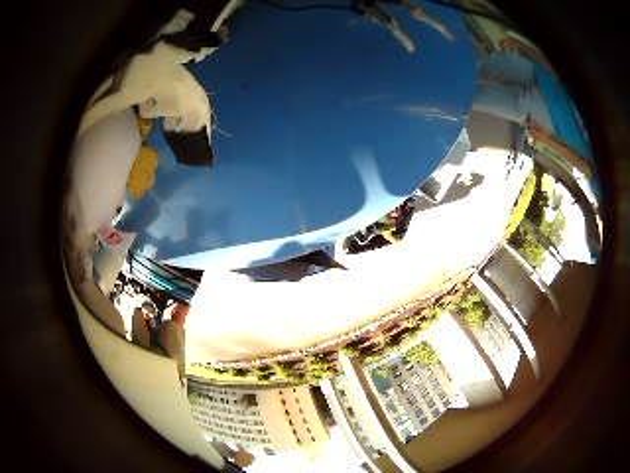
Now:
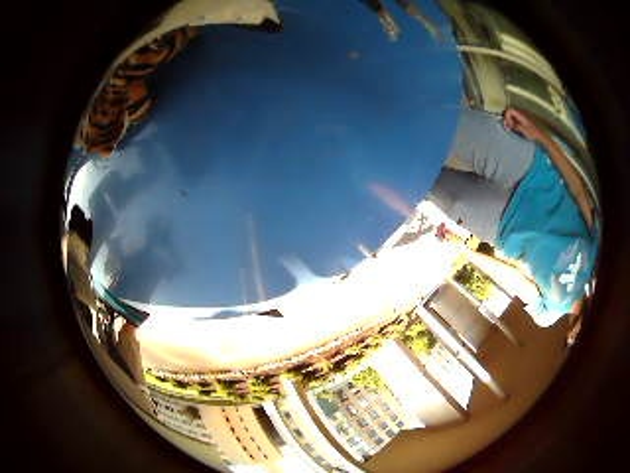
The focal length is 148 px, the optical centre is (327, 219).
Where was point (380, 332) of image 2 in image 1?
[436, 303]
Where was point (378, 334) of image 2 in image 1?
[434, 305]
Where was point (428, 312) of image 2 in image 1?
[483, 280]
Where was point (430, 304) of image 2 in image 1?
[485, 271]
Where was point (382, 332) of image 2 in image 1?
[438, 303]
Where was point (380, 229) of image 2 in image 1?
[443, 133]
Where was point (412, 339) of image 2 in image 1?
[467, 311]
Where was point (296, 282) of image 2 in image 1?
[367, 194]
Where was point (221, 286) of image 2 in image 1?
[283, 199]
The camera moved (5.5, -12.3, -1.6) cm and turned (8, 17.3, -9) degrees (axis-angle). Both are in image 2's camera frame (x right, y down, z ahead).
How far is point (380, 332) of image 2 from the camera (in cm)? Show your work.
Same point in image 1: (436, 303)
Lens distortion: too large to triangulate
Estimated depth ~ 505.2 cm
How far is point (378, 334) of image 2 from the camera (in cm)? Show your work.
Same point in image 1: (434, 305)
Lens distortion: too large to triangulate
Estimated depth ~ 490.2 cm
